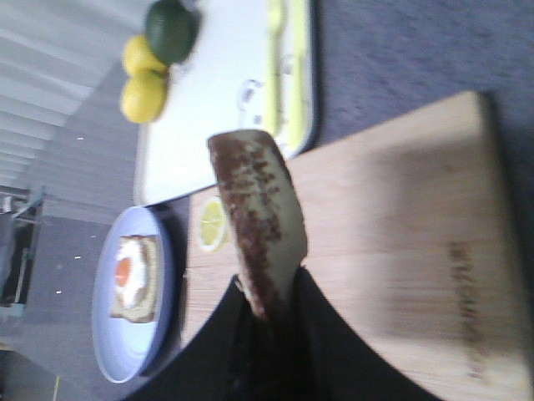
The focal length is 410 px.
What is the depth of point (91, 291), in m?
0.72
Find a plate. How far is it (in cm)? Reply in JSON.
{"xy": [127, 346], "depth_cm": 55.6}
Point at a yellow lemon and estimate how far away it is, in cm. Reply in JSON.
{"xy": [143, 95], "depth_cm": 59.7}
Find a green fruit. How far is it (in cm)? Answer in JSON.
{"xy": [169, 22], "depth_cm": 53.8}
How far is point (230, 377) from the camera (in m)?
0.07
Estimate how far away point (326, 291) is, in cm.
29.1
